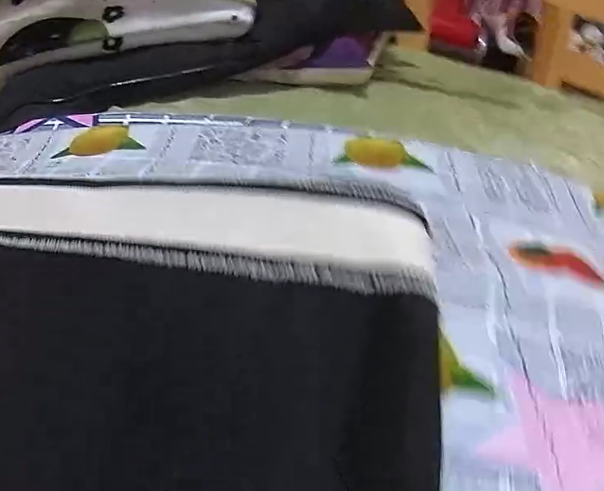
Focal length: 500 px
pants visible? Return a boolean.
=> true
